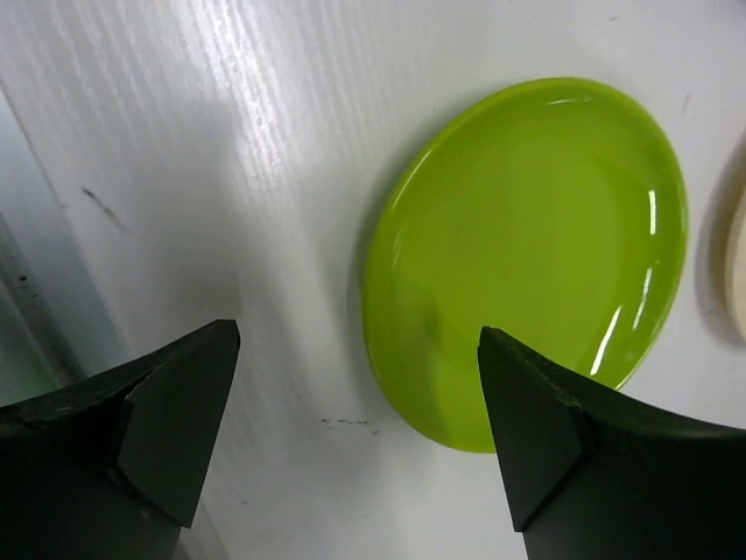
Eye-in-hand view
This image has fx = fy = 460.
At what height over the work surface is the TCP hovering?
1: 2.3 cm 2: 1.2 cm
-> 1: 2.3 cm
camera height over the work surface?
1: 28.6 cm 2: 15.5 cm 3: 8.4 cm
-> 2: 15.5 cm
